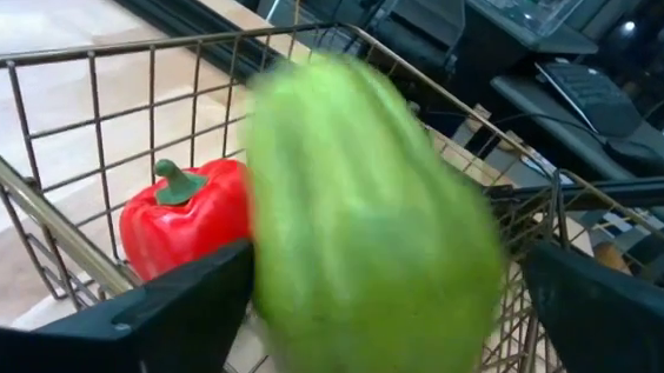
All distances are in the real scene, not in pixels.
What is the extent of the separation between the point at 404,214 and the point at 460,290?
2.2cm

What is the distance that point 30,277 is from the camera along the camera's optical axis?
20.6 cm

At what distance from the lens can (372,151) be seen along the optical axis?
0.302ft

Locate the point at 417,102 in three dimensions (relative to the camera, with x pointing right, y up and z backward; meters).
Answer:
(0.082, 0.080, -0.362)

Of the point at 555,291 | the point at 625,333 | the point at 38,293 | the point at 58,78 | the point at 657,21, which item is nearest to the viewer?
the point at 625,333

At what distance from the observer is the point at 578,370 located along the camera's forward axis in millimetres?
79

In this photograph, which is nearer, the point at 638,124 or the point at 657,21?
the point at 638,124

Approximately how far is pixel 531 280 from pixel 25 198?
0.140m

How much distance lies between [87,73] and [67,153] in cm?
10.1

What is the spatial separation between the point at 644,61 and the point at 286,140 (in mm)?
3166

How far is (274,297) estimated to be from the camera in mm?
93

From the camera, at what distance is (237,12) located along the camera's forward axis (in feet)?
1.785

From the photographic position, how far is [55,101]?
0.978ft

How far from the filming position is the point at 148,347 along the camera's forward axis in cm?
6.4

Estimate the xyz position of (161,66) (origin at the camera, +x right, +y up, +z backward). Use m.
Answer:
(-0.166, 0.118, -0.384)

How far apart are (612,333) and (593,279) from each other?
1.1 centimetres

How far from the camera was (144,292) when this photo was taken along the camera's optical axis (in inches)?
2.95

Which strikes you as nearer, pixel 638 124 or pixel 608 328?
pixel 608 328

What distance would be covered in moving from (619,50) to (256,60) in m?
2.912

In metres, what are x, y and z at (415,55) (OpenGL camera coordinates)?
(0.074, 0.116, -0.337)

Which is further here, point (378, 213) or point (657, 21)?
point (657, 21)

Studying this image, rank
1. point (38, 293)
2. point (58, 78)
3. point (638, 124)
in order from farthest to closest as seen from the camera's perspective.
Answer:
point (638, 124) > point (58, 78) > point (38, 293)

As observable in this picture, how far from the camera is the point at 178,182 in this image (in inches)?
7.44
